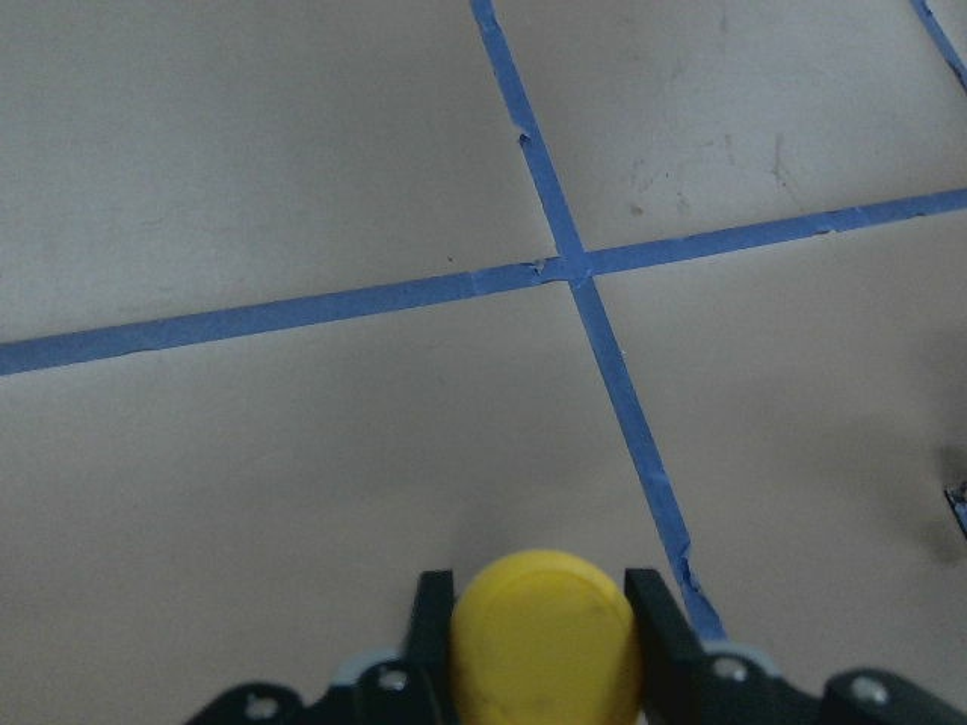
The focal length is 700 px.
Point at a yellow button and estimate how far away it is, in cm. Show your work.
Location: (541, 627)
Opposite edges: (451, 638), (635, 638)
Size in pixels = 635 − 451 = 184 px
Real size ≈ 3.6 cm
Depth = focal length × real size / size in pixels = 700 × 3.6 / 184 = 13.7 cm
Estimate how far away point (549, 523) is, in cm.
22.4
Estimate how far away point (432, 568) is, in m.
0.211
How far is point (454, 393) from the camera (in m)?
0.233
